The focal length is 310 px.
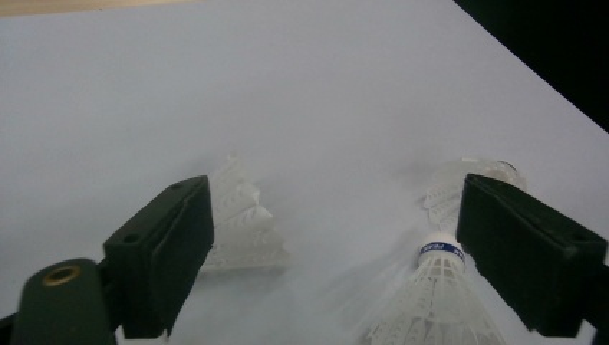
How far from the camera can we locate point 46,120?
19.2 centimetres

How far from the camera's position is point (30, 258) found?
0.15 m

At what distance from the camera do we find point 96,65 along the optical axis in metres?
0.22

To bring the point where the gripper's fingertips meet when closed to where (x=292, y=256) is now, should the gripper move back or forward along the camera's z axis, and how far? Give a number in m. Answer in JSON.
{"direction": "forward", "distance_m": 0.069}

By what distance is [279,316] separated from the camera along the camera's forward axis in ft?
0.54

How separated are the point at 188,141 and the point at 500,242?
185 millimetres

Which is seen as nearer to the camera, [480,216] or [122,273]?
[122,273]

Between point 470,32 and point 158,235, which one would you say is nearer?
point 158,235

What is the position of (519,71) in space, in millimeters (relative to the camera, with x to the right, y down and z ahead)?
(240, -114, 346)

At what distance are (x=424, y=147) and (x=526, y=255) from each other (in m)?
0.19

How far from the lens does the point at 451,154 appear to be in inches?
10.11

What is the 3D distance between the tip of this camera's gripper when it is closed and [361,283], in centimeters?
9.4

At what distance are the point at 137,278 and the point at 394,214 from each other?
0.18 metres

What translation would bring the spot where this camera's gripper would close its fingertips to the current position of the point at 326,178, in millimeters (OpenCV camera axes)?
(6, -3, 103)

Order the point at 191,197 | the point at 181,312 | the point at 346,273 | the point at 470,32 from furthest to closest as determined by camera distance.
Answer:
the point at 470,32 → the point at 346,273 → the point at 181,312 → the point at 191,197

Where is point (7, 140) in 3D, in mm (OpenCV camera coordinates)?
(-173, -19, 181)

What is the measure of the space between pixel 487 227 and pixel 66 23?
0.31 metres

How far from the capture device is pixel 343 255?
19.0 centimetres

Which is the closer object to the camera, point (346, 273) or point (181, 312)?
point (181, 312)

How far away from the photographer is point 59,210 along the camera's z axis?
0.17 metres

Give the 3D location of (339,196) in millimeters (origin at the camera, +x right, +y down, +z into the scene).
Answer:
(24, 16, 212)

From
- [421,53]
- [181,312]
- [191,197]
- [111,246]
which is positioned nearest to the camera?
[111,246]

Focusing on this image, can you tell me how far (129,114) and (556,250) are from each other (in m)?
0.23

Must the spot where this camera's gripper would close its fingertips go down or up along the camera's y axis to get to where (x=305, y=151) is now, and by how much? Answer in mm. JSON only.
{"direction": "up", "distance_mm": 23}

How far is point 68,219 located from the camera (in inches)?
6.52

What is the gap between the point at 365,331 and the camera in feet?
0.56
